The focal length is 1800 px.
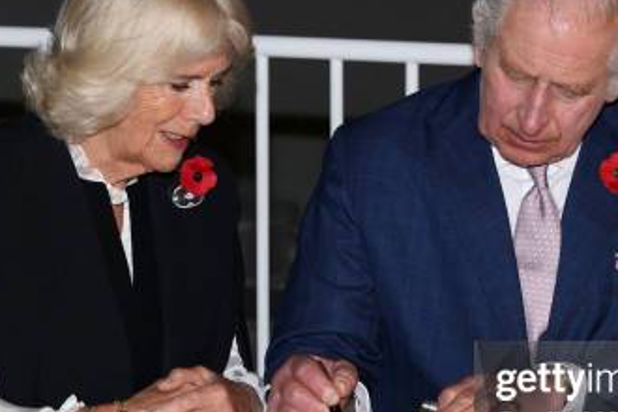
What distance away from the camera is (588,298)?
2.70 metres

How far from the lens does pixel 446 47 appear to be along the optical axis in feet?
10.7

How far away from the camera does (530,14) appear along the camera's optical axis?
254 cm

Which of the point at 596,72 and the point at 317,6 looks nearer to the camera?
the point at 596,72

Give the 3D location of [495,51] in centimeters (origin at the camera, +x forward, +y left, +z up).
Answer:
(260, -27, 22)

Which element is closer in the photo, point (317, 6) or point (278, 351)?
point (278, 351)

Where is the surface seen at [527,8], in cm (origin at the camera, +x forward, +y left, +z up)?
(254, -31, 28)

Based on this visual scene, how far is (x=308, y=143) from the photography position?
659cm

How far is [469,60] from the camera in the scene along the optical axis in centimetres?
321

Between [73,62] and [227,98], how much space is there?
262 mm

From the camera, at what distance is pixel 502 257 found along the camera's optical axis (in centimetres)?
270

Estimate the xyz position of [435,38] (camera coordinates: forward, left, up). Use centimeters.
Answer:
(656, -46, 61)

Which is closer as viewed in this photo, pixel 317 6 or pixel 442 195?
pixel 442 195

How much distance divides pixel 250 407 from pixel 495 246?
46cm

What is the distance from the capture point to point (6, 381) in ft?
8.71

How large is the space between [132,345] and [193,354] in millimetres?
128

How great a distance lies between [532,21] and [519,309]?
1.46ft

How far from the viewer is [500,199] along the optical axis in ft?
8.93

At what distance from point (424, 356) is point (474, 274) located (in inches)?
6.0

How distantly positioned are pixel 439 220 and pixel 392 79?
3.83m

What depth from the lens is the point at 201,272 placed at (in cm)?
288
